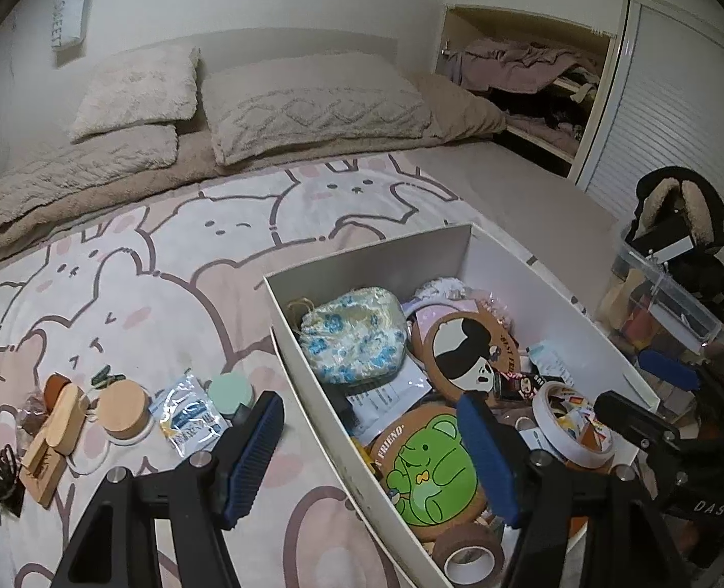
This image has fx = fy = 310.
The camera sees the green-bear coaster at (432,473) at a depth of 18 cm.
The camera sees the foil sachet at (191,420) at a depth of 25 cm.
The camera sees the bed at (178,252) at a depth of 45 cm.
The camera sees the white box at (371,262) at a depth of 32 cm.
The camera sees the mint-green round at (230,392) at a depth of 28 cm.
